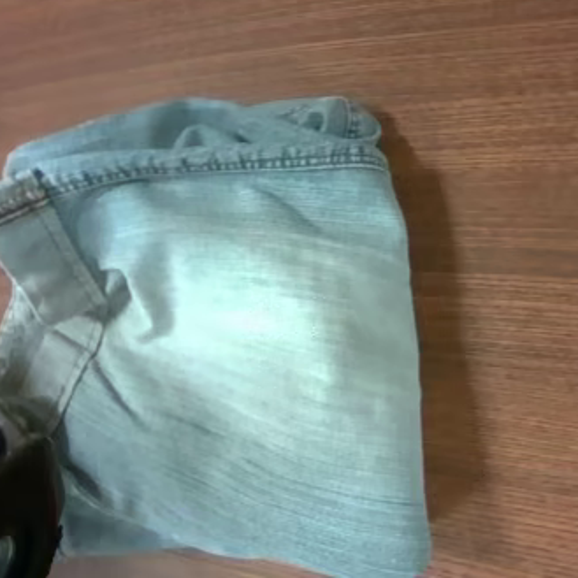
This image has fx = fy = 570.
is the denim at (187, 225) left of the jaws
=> Yes.
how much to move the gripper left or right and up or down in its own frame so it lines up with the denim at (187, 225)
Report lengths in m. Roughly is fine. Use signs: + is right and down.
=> [-0.09, 0.04]
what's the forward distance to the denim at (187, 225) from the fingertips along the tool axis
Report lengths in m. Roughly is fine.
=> 0.21
